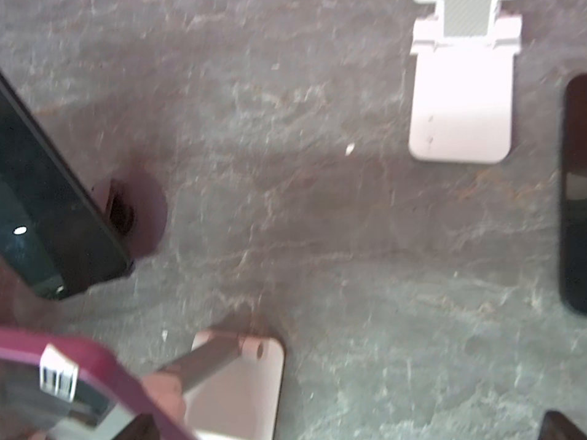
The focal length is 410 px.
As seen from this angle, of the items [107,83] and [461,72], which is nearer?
[461,72]

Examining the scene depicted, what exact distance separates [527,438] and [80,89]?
0.437m

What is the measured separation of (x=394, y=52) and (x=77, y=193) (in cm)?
23.7

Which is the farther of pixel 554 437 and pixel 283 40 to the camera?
pixel 283 40

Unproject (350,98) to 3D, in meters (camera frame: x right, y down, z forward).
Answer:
(0.045, -0.088, 0.313)

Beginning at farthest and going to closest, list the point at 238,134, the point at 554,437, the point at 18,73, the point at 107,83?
the point at 18,73
the point at 107,83
the point at 238,134
the point at 554,437

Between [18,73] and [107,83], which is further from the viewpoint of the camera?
[18,73]

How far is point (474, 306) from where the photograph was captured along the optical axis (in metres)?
0.247

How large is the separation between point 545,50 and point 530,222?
0.394 feet

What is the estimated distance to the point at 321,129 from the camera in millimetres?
314

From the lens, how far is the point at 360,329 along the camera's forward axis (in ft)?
0.875

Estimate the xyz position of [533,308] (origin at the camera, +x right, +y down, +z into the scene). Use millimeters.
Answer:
(144, 49, 235)

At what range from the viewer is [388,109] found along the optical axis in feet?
0.983

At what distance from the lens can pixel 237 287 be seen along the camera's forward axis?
0.992 ft

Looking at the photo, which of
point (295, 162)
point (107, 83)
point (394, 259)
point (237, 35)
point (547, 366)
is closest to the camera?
point (547, 366)

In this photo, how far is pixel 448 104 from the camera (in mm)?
277

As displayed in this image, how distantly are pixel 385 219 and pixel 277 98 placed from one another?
0.426 ft

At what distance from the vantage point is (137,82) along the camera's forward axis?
387 millimetres

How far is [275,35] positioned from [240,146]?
0.098 m

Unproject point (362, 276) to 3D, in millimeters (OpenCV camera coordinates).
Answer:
(47, 35, 275)

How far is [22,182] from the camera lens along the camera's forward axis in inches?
10.50

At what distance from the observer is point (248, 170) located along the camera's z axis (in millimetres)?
325

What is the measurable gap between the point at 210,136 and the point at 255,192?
64mm
